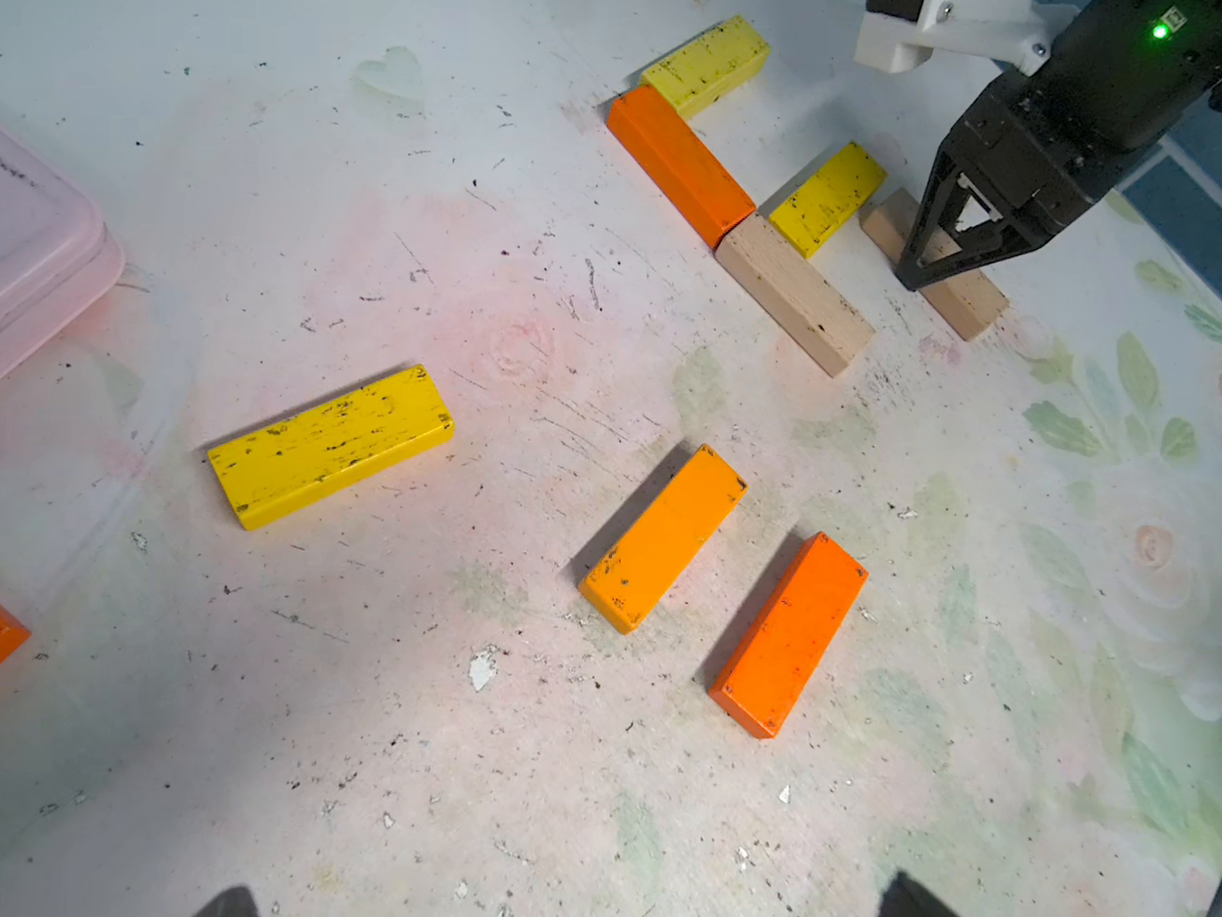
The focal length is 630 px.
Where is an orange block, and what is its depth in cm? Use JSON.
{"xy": [785, 643], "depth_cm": 26.6}
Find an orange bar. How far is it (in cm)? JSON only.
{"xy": [647, 125], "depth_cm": 32.3}
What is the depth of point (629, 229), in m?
0.32
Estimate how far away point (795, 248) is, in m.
0.33
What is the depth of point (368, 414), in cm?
25.1
